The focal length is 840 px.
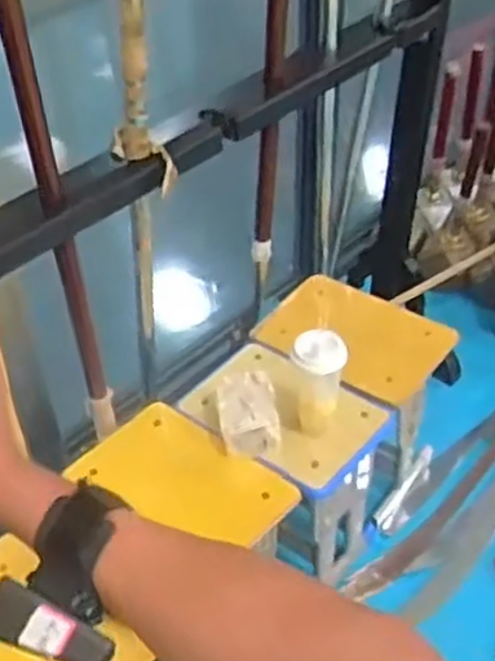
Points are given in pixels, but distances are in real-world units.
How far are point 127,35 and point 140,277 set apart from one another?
16.15 inches

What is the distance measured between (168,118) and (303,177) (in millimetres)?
520

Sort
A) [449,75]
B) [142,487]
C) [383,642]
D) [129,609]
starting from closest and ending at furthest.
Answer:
[383,642] < [129,609] < [142,487] < [449,75]

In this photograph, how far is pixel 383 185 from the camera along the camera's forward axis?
208.7cm

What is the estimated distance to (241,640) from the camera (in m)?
0.382

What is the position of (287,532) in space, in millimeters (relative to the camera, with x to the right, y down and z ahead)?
(79, 396, 1612)

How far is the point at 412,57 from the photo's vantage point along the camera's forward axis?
1.954 m

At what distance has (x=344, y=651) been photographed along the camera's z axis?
0.362 m

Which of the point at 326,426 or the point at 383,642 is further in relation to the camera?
the point at 326,426

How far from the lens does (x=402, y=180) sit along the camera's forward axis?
211.0 cm

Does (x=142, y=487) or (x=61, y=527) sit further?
(x=142, y=487)

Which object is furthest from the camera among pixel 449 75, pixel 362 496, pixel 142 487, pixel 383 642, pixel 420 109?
pixel 449 75

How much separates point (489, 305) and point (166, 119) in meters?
1.120

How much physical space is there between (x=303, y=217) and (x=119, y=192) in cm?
116.4

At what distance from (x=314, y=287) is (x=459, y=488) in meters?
0.579

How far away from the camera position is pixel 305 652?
36.9 cm

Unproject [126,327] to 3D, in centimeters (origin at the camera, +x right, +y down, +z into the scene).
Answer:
(-22.1, -0.2, 153.4)

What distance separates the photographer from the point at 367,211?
210.6cm

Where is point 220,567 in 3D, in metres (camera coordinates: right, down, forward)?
(-0.013, 0.115, 0.399)

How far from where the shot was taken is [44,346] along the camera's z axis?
1.578 metres

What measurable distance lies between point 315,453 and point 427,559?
0.569 meters

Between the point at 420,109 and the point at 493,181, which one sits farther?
the point at 493,181

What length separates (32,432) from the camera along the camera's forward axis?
1640mm
